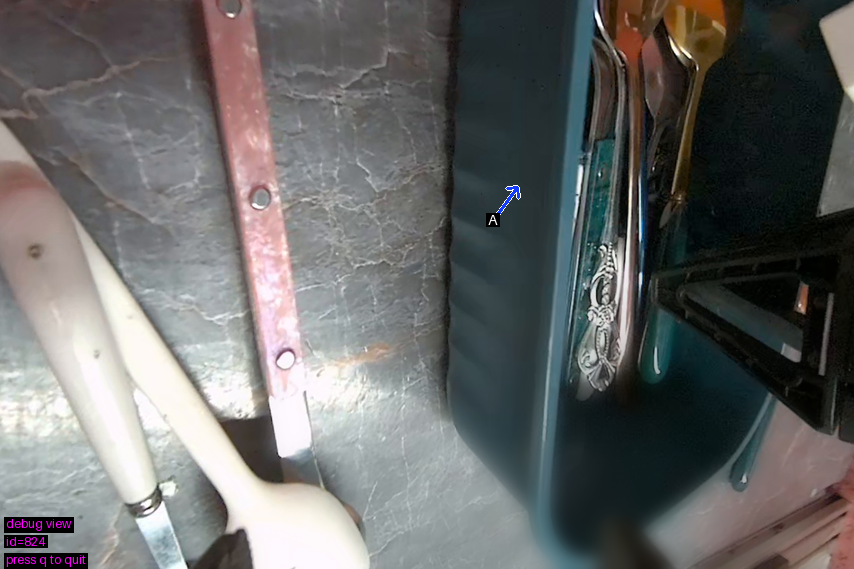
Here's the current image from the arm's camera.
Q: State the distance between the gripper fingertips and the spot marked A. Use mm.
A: about 91 millimeters
